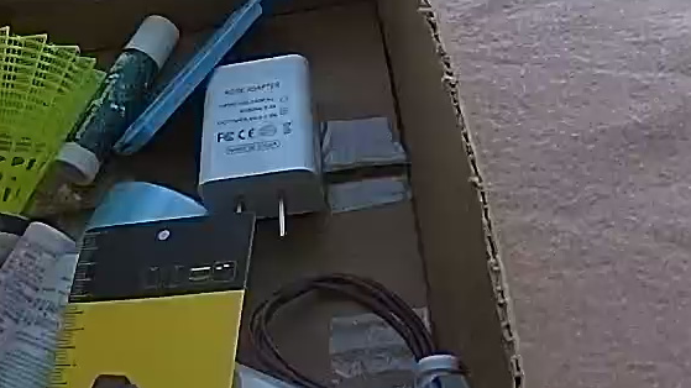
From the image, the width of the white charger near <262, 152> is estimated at 3.5 cm.
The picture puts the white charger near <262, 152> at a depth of 22.5 cm.
